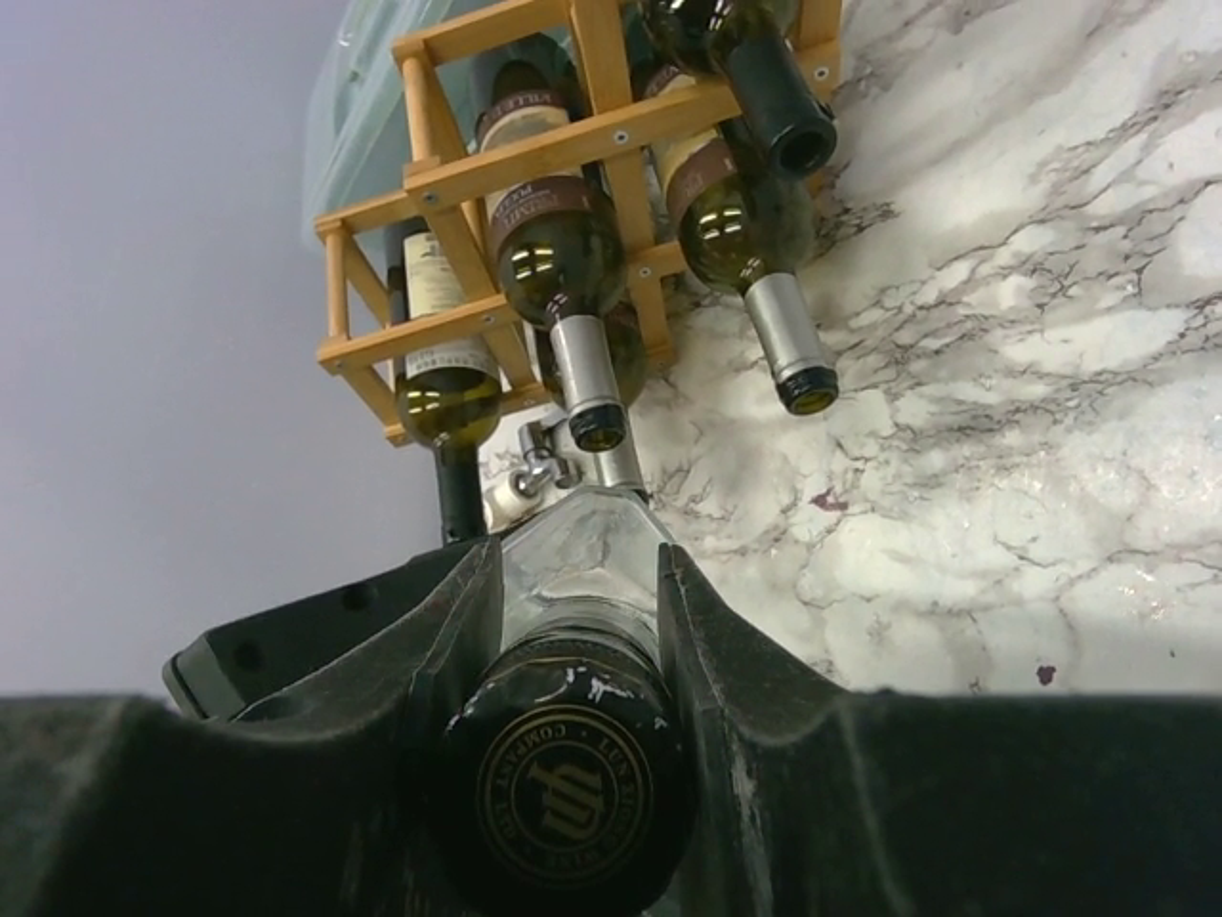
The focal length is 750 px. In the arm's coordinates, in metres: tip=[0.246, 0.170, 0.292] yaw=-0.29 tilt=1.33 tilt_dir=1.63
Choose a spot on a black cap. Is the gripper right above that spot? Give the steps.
Black cap: at (808, 392)
Where the gripper would land: (1156, 615)
Offset right in the image ≈ -0.092 m
Offset up in the image ≈ 0.107 m
Image right, in the arm's axes = (cos(yaw), sin(yaw)) = (cos(-0.29), sin(-0.29)) = (0.958, -0.286)
Image up, in the arm's axes = (-sin(yaw), cos(yaw)) = (0.286, 0.958)
Move = offset right × image right + offset up × image up = -0.092 × (0.958, -0.286) + 0.107 × (0.286, 0.958) = (-0.058, 0.129) m
Goal = tip + move = (0.246, 0.170) + (-0.058, 0.129) = (0.188, 0.299) m
Length of the move = √((-0.058)² + 0.129²) = 0.141 m
Lined up (within 0.02 m)? 0.141 ≥ 0.02, so no
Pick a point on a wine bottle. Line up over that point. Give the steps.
Wine bottle: at (447, 383)
Where the gripper would land: (1156, 615)
Offset right in the image ≈ -0.321 m
Offset up in the image ≈ 0.171 m
Image right, in the arm's axes = (cos(yaw), sin(yaw)) = (cos(-0.29), sin(-0.29)) = (0.958, -0.286)
Image up, in the arm's axes = (-sin(yaw), cos(yaw)) = (0.286, 0.958)
Move = offset right × image right + offset up × image up = -0.321 × (0.958, -0.286) + 0.171 × (0.286, 0.958) = (-0.259, 0.256) m
Goal = tip + move = (0.246, 0.170) + (-0.259, 0.256) = (-0.013, 0.426) m
Length of the move = √((-0.259)² + 0.256²) = 0.364 m
Already lined up (within 0.02 m)? 0.364 ≥ 0.02, so no
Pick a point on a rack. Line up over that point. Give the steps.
Rack: at (447, 182)
Where the gripper would land: (1156, 615)
Offset right in the image ≈ -0.196 m
Offset up in the image ≈ 0.227 m
Image right, in the arm's axes = (cos(yaw), sin(yaw)) = (cos(-0.29), sin(-0.29)) = (0.958, -0.286)
Image up, in the arm's axes = (-sin(yaw), cos(yaw)) = (0.286, 0.958)
Move = offset right × image right + offset up × image up = -0.196 × (0.958, -0.286) + 0.227 × (0.286, 0.958) = (-0.123, 0.274) m
Goal = tip + move = (0.246, 0.170) + (-0.123, 0.274) = (0.123, 0.444) m
Length of the move = √((-0.123)² + 0.274²) = 0.300 m
Already lined up (within 0.02 m)? 0.300 ≥ 0.02, so no
